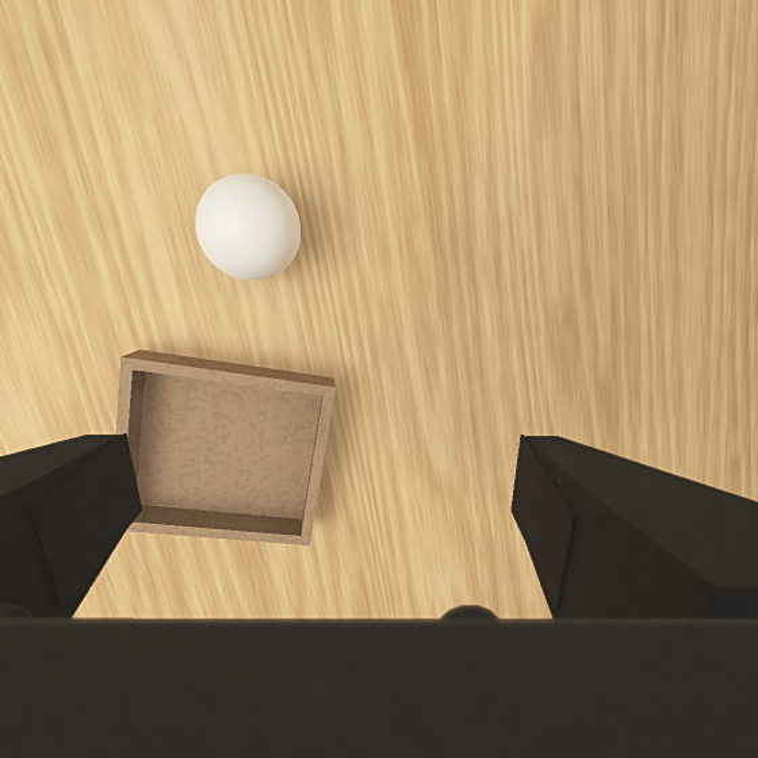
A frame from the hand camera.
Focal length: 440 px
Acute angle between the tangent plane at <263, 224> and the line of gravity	68°
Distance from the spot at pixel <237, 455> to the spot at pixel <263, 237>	10.4 cm
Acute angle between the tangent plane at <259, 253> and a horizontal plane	36°
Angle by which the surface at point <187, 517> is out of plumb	0°
